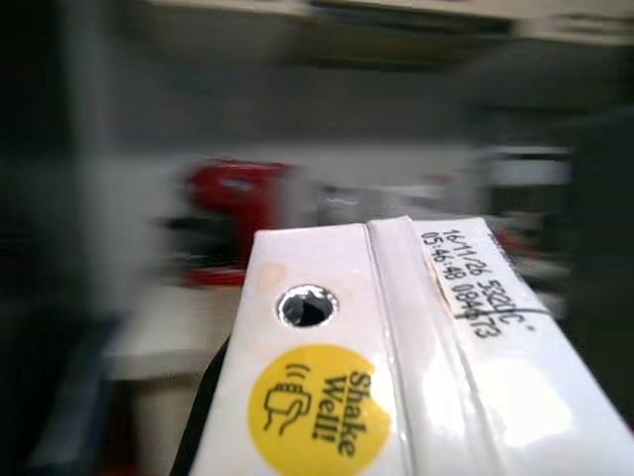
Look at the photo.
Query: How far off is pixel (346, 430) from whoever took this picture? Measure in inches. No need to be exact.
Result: 2
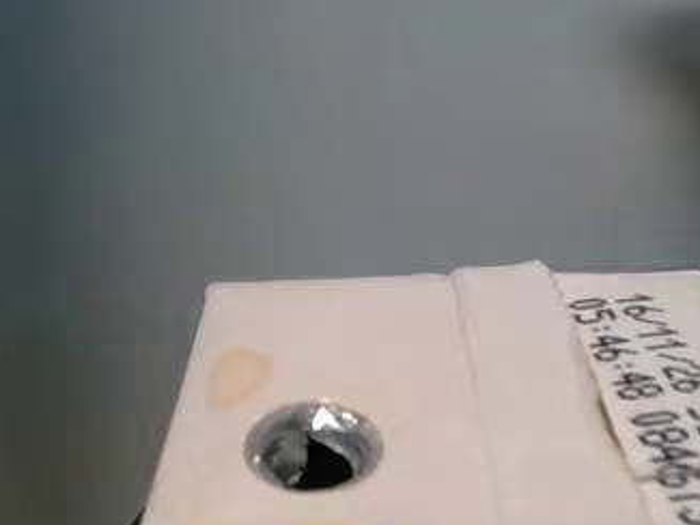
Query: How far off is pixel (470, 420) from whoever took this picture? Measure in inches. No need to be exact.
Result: 3
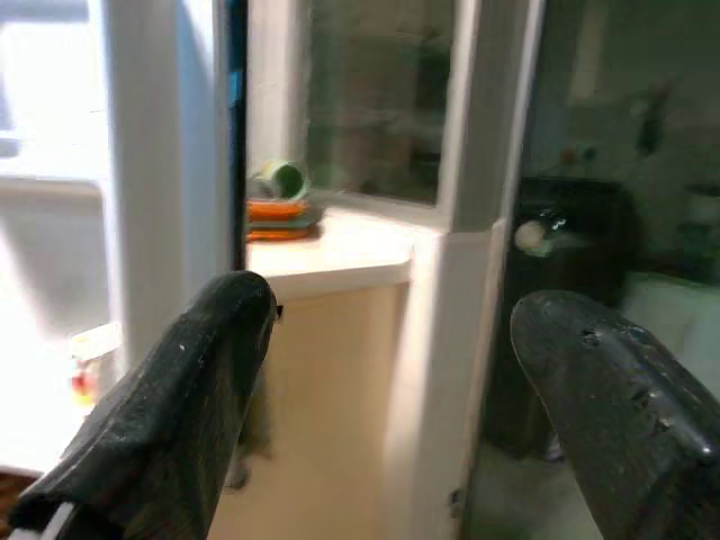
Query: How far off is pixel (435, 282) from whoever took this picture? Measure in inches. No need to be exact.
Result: 31
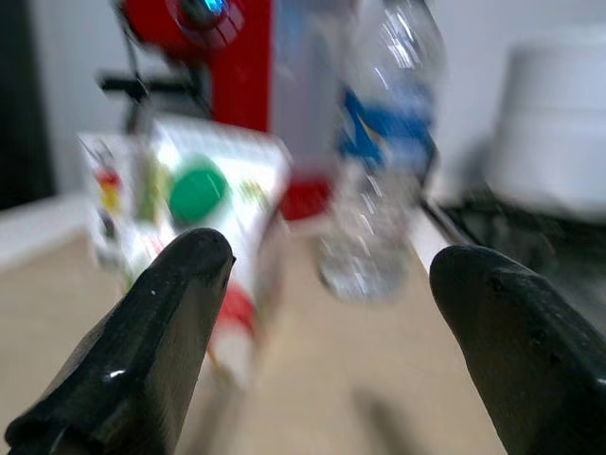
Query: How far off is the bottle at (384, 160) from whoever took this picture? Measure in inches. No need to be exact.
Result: 9
